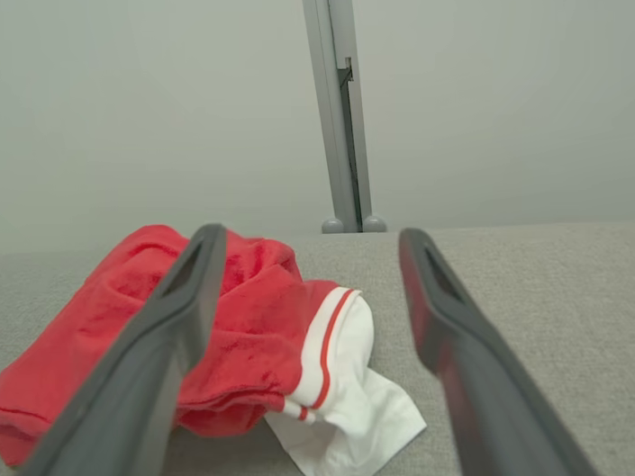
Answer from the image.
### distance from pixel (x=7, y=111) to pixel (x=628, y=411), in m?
0.943 m

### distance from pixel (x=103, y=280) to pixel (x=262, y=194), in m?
0.564 m

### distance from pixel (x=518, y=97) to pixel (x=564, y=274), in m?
0.364 m

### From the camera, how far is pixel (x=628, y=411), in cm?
22.1 cm

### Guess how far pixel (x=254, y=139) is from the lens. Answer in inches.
27.6 in

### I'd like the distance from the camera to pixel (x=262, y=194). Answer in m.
0.749 m

